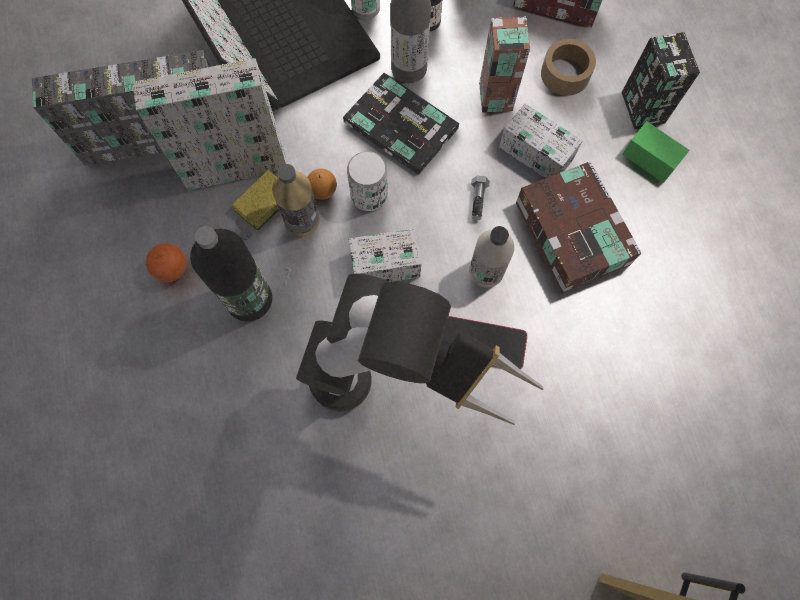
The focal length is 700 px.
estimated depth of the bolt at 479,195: 4 feet
